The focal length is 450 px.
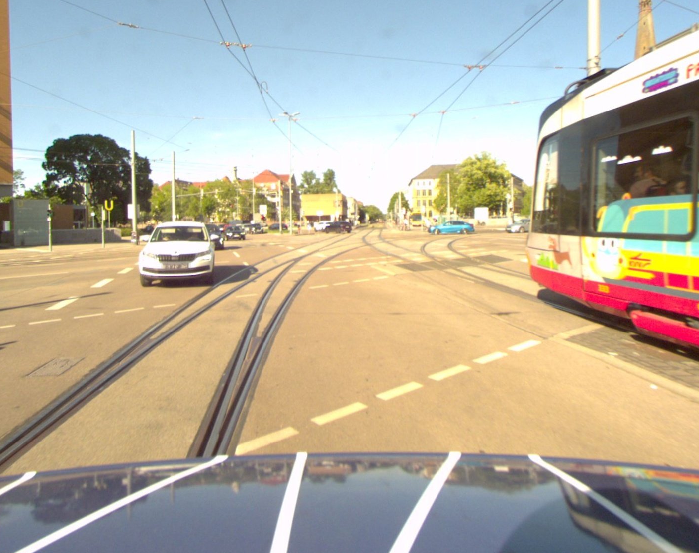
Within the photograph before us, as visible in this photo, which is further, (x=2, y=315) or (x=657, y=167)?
(x=2, y=315)

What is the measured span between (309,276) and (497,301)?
6132 millimetres

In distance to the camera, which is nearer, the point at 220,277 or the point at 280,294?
the point at 280,294

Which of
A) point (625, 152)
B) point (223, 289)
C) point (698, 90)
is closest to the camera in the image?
point (698, 90)

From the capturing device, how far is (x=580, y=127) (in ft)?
20.5

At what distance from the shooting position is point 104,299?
997 centimetres

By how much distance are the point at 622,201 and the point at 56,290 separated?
12.4 meters

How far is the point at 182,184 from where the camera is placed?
6087cm

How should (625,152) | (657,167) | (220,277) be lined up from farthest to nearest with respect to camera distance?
1. (220,277)
2. (625,152)
3. (657,167)

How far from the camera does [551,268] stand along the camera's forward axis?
7.45 m

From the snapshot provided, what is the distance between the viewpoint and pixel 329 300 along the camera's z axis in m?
9.77

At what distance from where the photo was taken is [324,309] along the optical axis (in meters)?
8.78

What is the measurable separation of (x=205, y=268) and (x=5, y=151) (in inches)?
2478

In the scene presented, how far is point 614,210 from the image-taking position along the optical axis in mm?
5614

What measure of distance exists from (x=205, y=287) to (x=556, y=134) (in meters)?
8.75

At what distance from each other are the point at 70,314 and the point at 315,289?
5413 mm

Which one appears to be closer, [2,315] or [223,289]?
[2,315]

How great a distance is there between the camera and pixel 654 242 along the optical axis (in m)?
5.15

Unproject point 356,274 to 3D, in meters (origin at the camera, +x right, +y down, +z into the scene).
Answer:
(0.07, -0.11, 14.23)

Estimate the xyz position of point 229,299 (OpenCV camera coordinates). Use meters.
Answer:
(-2.79, 0.49, 10.09)

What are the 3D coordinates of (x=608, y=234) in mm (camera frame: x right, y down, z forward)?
(2943, -518, 5602)

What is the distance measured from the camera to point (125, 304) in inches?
373

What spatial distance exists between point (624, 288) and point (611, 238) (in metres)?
0.60
